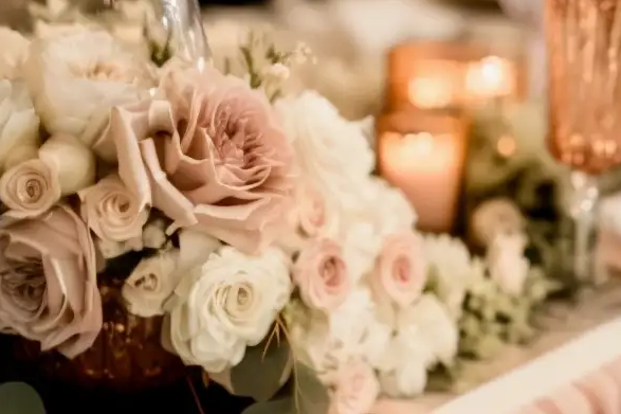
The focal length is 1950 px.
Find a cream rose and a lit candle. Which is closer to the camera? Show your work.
Cream rose: pixel (40, 281), depth ≈ 97.2 cm
Lit candle: pixel (424, 163), depth ≈ 123.7 cm
Depths: 97.2 < 123.7
Closer: cream rose
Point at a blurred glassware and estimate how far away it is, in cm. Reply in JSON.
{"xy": [591, 101], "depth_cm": 121.6}
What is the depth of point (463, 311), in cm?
117.8
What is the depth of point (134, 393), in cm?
101.1
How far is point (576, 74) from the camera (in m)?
1.212
